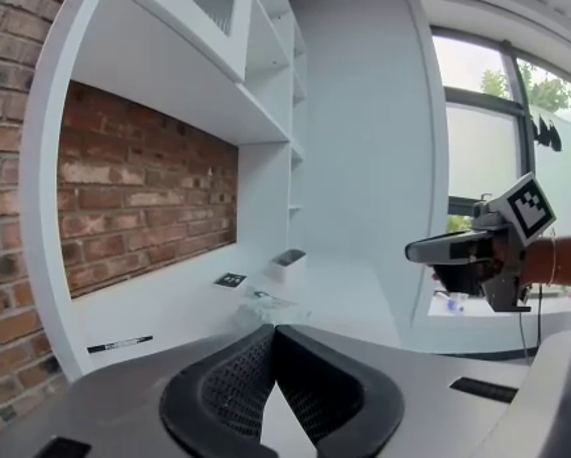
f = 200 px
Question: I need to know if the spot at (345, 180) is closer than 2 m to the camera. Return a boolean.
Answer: True

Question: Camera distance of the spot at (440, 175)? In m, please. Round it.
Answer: It's roughly 1.00 m from the lens.

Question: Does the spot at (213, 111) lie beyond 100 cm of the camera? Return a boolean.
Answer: False

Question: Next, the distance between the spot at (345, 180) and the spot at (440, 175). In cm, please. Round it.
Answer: About 57 cm apart.

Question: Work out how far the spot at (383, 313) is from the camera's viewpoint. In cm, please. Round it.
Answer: I'd say 48 cm.

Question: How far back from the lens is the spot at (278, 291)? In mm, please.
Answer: The spot at (278, 291) sits about 600 mm away.

